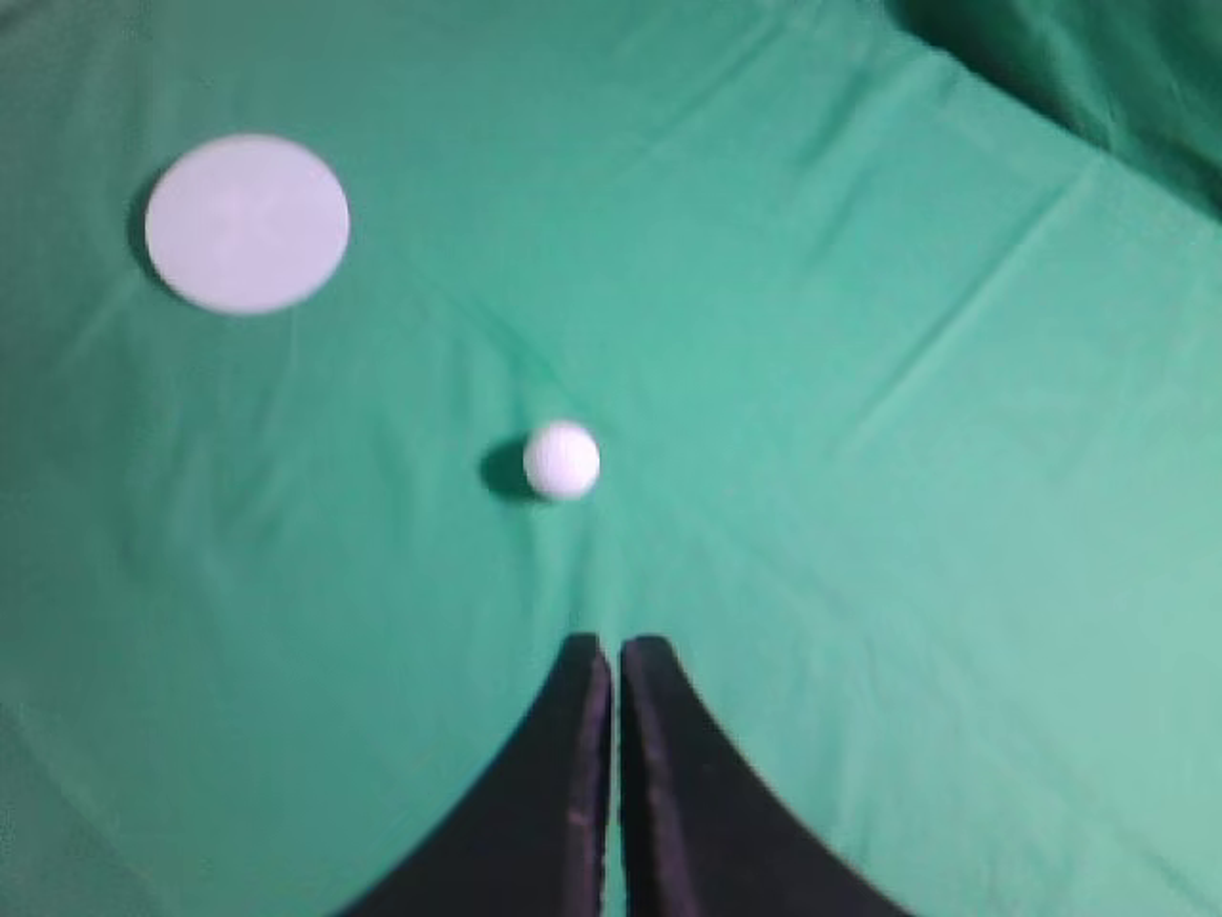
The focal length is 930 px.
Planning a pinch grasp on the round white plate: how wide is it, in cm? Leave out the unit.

12.5

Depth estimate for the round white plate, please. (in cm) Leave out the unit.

59.7

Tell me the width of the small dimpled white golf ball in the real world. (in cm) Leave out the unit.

4.0

